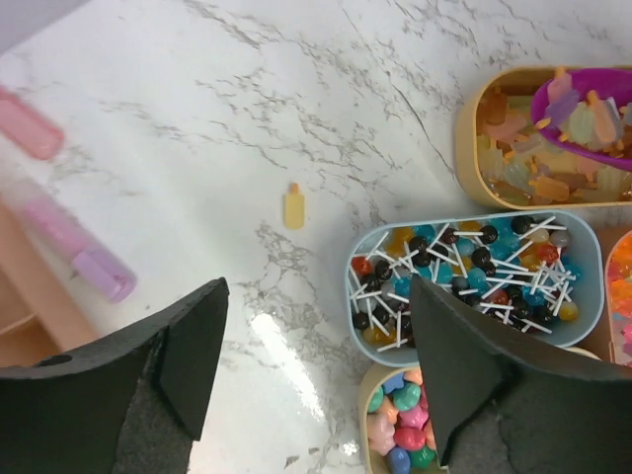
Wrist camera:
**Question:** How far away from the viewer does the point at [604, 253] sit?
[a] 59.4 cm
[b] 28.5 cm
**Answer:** [b] 28.5 cm

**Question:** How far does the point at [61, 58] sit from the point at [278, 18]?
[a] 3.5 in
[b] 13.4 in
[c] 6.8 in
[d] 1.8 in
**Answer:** [c] 6.8 in

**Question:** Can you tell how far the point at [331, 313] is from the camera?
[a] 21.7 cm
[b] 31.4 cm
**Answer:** [b] 31.4 cm

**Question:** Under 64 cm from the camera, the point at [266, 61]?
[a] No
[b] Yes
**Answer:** [b] Yes

